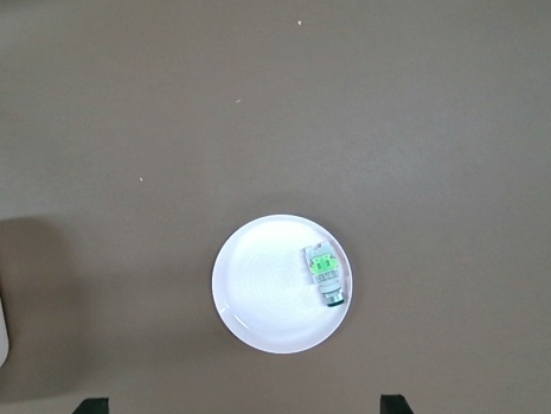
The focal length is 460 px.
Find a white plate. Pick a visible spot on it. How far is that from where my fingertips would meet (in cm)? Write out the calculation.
Where the fingertips would meet: pixel (245, 405), depth ≈ 16.4 cm
White plate: pixel (268, 300), depth ≈ 61.7 cm
Forward = object depth - fingertip depth = 61.7 - 16.4 = 45.3 cm
Right of the fingertips ≈ 0.2 cm
Down from the fingertips ≈ 2.4 cm
Distance = sqrt(forward^2 + right^2 + down^2) = sqrt(45.3^2 + 0.2^2 + 2.4^2) = 45.4 cm
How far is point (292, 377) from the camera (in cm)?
62.9
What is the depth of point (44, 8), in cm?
61.1
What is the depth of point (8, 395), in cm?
65.5
